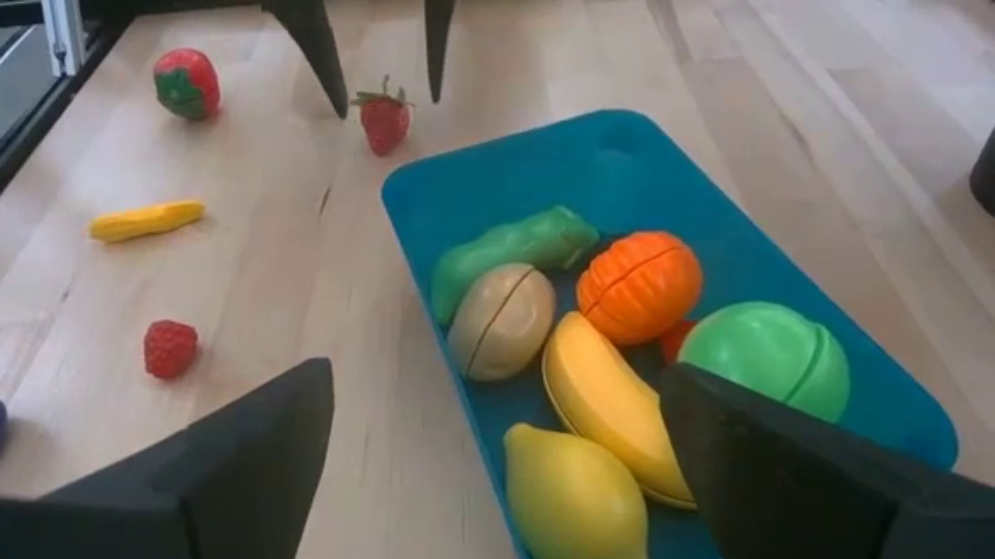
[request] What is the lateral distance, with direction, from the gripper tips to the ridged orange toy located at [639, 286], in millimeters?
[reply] right 66mm
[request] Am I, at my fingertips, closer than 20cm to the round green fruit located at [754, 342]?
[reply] yep
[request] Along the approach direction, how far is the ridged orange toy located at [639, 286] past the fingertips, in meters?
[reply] approximately 0.116m
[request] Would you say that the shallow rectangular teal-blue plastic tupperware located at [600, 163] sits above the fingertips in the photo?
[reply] yep
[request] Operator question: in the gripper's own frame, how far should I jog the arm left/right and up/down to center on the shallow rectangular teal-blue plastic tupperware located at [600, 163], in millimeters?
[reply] right 62mm, up 25mm
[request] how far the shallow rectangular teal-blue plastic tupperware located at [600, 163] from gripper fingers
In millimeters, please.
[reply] approximately 189mm
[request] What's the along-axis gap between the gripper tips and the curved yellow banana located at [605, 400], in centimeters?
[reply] approximately 8.6cm
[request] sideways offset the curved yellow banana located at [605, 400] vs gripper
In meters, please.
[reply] right 0.048m
